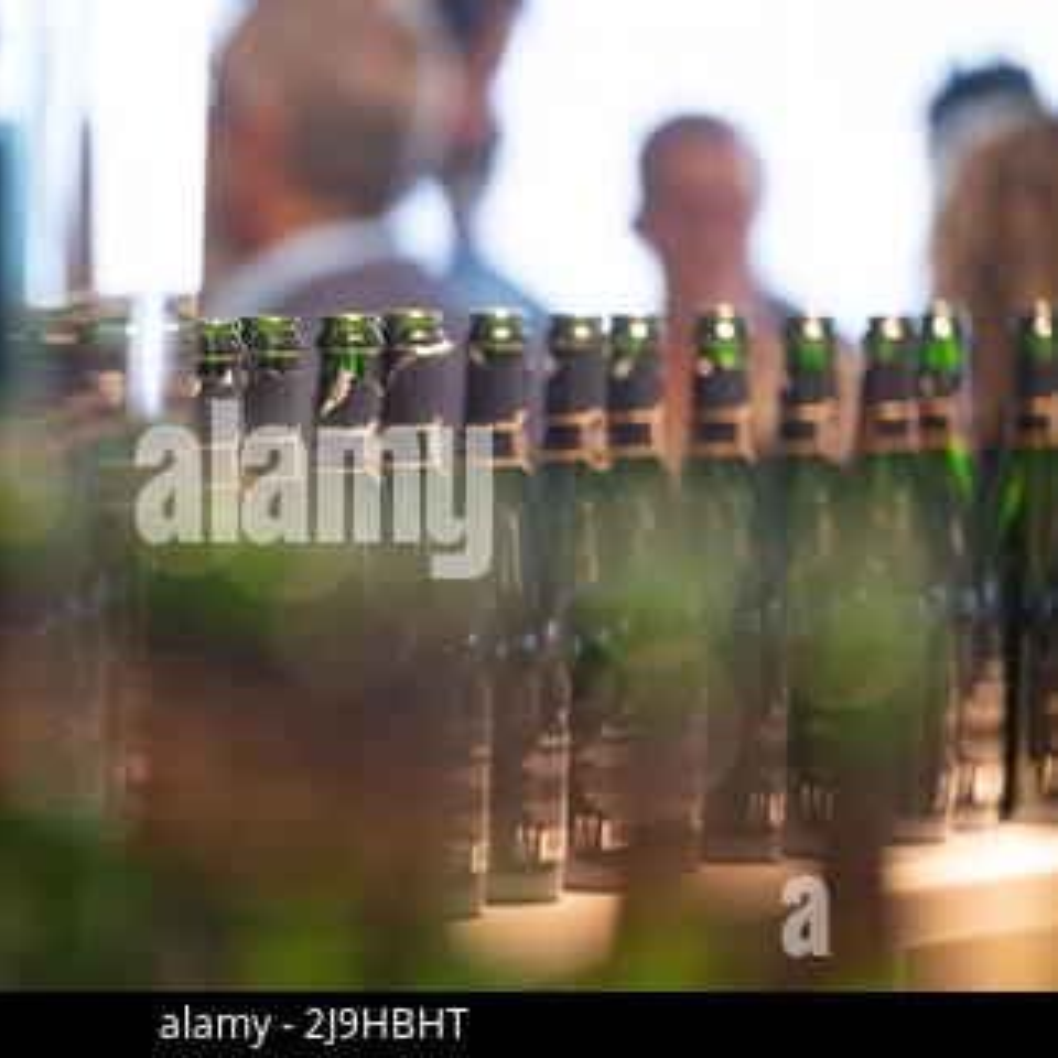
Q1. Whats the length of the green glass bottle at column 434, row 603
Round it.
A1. 0.3 metres

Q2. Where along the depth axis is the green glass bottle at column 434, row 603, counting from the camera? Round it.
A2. 1.6 metres

